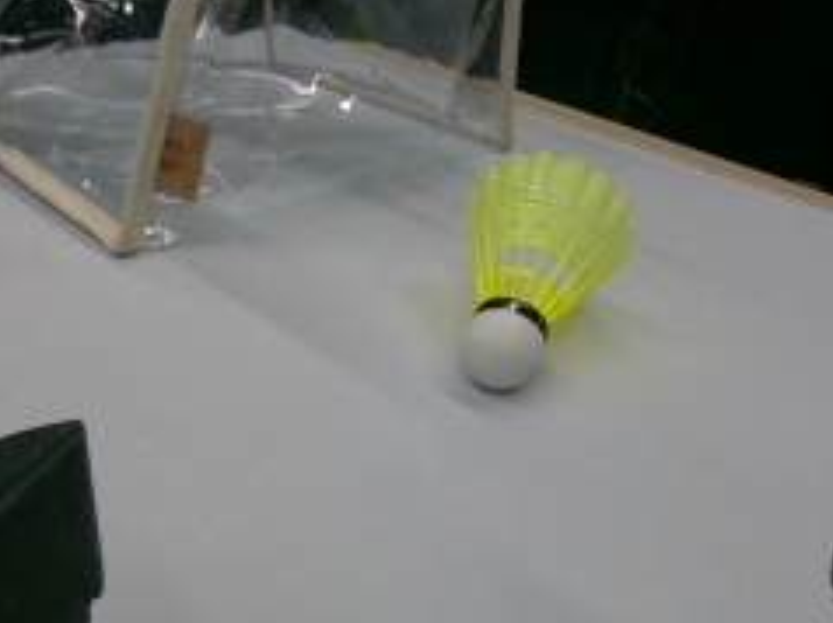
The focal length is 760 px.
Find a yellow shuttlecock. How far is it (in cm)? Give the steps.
Position in the image: (547, 208)
Edges: (475, 270), (612, 273)
Size in the image = sqrt((612 - 475)^2 + (273 - 270)^2) = 137 px
Actual size: about 5.1 cm
Distance = focal length * actual size / size in the image = 760 * 5.1 / 137 = 28.3 cm
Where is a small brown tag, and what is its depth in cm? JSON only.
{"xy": [183, 148], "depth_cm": 30.3}
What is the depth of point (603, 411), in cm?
25.3
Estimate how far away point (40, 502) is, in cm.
7.3
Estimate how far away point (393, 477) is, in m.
0.22
